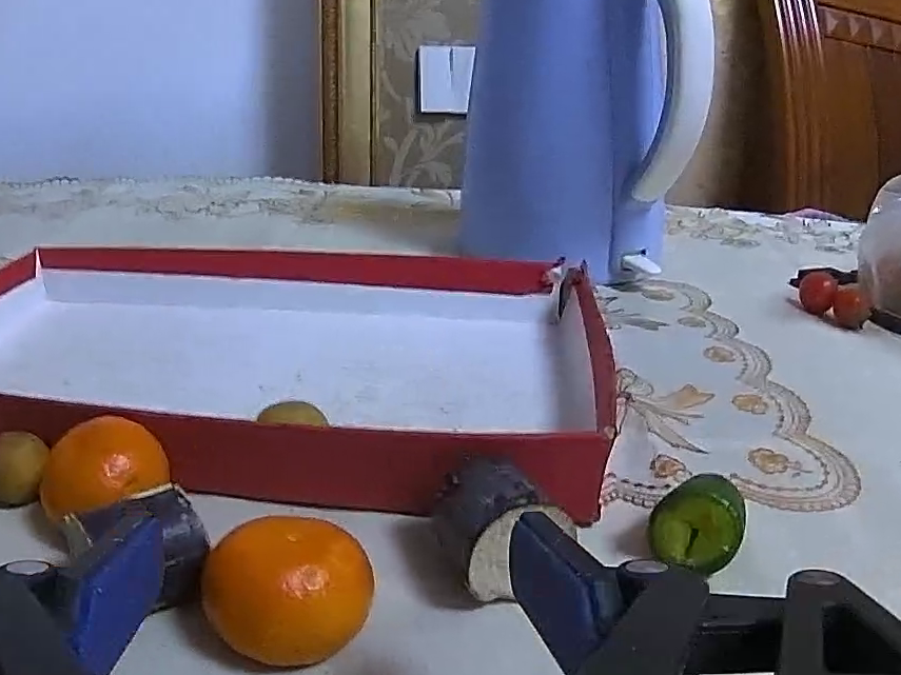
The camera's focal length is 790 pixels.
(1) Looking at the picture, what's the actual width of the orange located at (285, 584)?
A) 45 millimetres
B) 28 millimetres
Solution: A
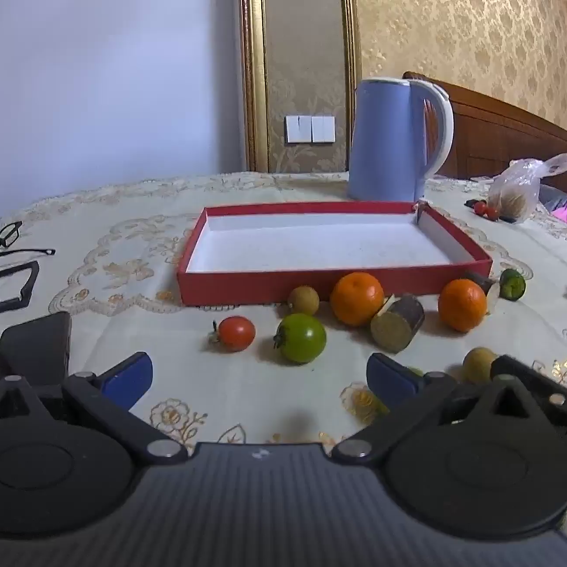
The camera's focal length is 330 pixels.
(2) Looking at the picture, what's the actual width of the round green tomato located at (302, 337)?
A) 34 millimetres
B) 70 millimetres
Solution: A
